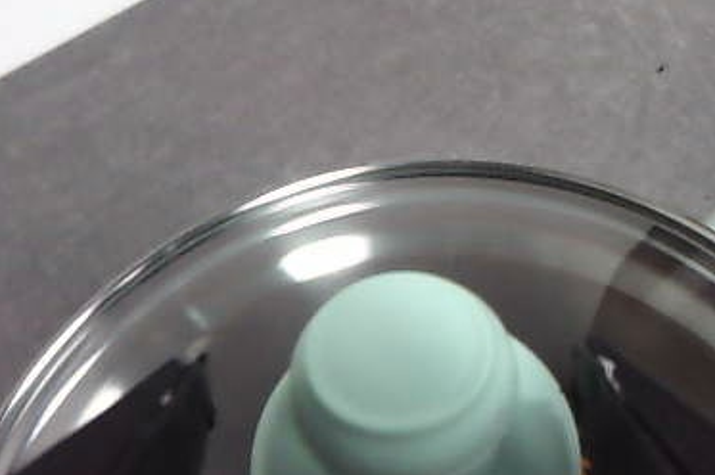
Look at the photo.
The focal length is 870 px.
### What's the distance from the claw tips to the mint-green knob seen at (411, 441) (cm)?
The gap is 1.4 cm.

